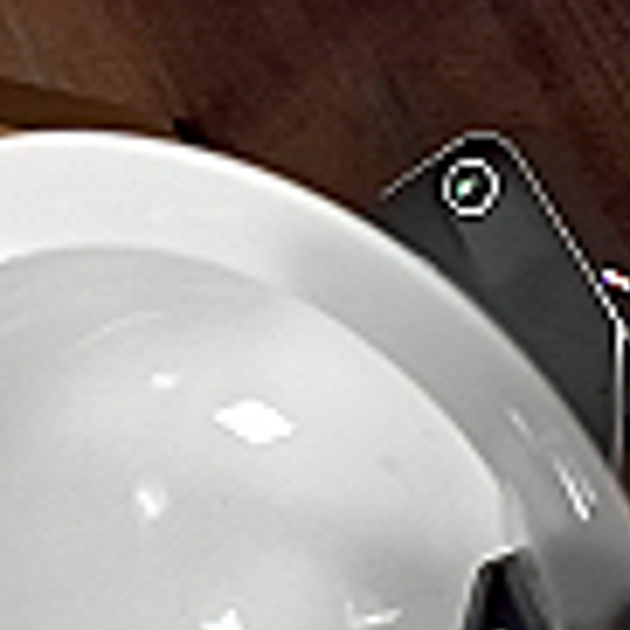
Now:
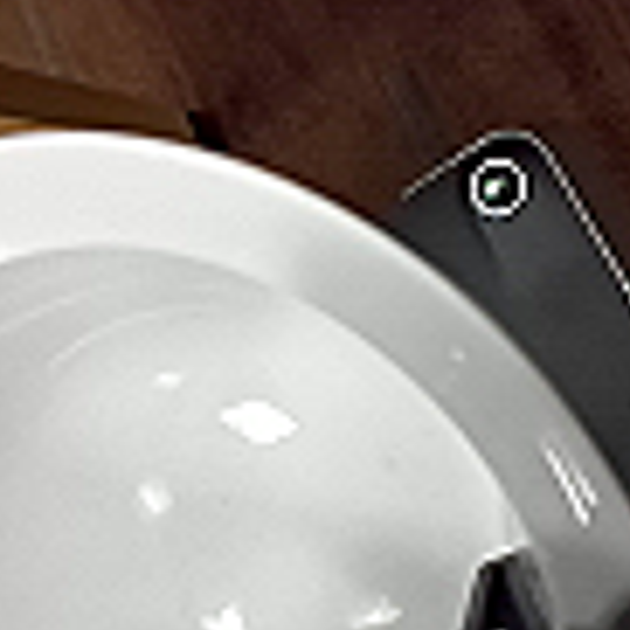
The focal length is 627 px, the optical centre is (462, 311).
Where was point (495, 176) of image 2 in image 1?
[467, 176]
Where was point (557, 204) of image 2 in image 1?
[524, 198]
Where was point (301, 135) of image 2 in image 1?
[283, 140]
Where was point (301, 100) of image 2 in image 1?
[283, 106]
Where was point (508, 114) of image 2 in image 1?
[482, 116]
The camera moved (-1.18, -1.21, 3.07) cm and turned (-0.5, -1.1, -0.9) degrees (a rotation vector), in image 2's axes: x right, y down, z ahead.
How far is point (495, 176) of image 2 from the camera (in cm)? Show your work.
In image 1: (467, 176)
Lens distortion: small
With the camera's turn undone = (467, 176) rotated by (0.5, 1.1, 0.9) degrees = (481, 170)
Parallax in x = 481 − 495 = -14 px
Pixels from centre = 481 − 462 = 19 px
Depth = (focal length × move right − pixels from centre × move ahead) ÷ parallax = (627 × (-1.18) − 19 × 3.07) ÷ (-14) = (-739.86 − 58.33) ÷ (-14) = -798.19 ÷ (-14) = 57.0 cm
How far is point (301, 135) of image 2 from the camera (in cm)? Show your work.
In image 1: (283, 140)
Lens distortion: small
With the camera's turn undone = (283, 140) rotated by (0.5, 1.1, 0.9) degrees = (298, 132)
Parallax in x = 298 − 301 = -3 px, too small to triangulate
Depth ≈ 99.5 cm
